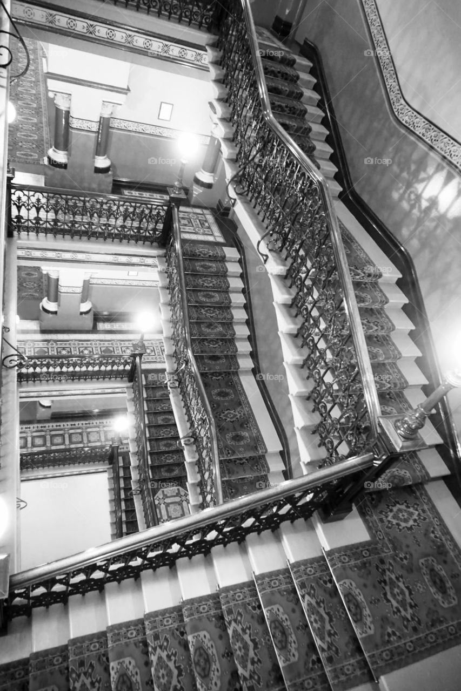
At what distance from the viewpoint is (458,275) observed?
13.0ft

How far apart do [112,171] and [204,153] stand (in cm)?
184

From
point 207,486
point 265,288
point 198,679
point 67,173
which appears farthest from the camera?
point 67,173

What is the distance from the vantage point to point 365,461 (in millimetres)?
2750

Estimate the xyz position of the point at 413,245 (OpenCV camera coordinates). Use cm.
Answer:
(190, -104, 446)

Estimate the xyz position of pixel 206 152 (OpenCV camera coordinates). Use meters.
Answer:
(-0.47, -3.74, 8.30)

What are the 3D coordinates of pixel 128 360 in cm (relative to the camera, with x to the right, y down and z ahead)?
(-187, 27, 787)

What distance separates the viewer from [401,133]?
445 centimetres

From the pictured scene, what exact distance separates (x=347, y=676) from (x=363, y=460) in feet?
4.19

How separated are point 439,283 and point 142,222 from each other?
4.28 meters

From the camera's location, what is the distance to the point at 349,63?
5.02 meters

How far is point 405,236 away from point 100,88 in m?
4.96

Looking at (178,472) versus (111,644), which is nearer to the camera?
(111,644)

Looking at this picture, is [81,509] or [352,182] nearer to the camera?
[352,182]

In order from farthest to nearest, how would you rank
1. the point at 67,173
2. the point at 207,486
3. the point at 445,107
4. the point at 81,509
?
the point at 81,509
the point at 67,173
the point at 207,486
the point at 445,107

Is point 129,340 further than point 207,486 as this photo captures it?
Yes

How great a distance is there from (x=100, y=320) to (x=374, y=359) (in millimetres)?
7973

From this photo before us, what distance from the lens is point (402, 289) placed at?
182 inches

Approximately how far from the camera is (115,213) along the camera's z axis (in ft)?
19.7

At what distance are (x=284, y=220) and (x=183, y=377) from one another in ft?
8.16

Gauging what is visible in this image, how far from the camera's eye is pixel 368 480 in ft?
9.40

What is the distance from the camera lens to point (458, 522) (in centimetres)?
354

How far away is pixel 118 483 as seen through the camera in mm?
8469
